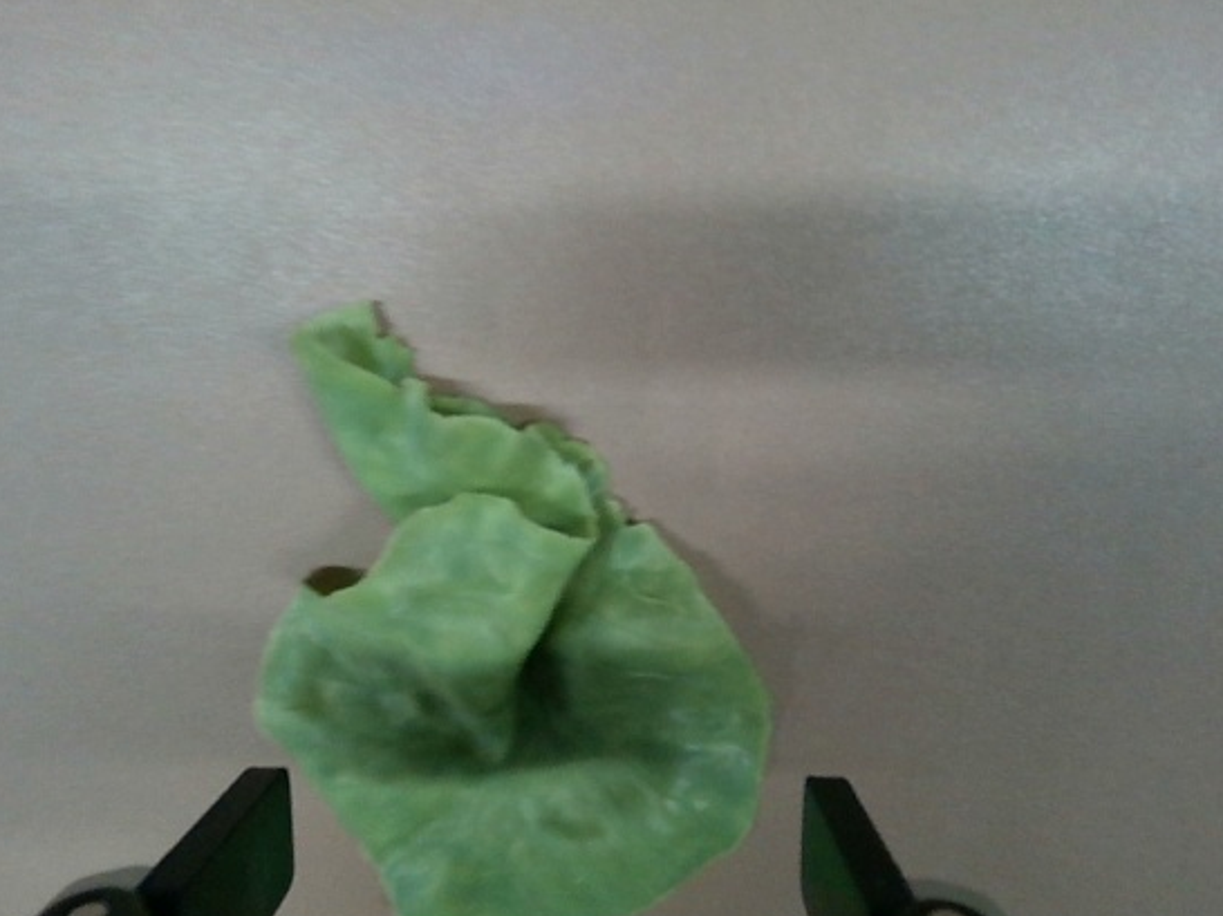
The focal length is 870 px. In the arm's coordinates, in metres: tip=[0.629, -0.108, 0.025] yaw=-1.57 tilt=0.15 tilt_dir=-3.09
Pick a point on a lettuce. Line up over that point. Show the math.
Lettuce: at (529, 713)
Going straight down, the gripper lands at: (554, 745)
Error right in the image: about -0.005 m
Error up in the image: about 0.008 m
Image right, in the arm's axes = (cos(yaw), sin(yaw)) = (cos(-1.57), sin(-1.57)) = (0.001, -1.000)
Image up, in the arm's axes = (-sin(yaw), cos(yaw)) = (1.000, 0.001)
Move = error right * image right + error up * image up = -0.005 * (0.001, -1.000) + 0.008 * (1.000, 0.001) = (0.008, 0.005) m
Goal = tip + move = (0.629, -0.108) + (0.008, 0.005) = (0.637, -0.103) m
Distance to move = sqrt(0.008^2 + 0.005^2) = 0.009 m
Already lined up (within 0.02 m)? 0.009 < 0.02, so yes
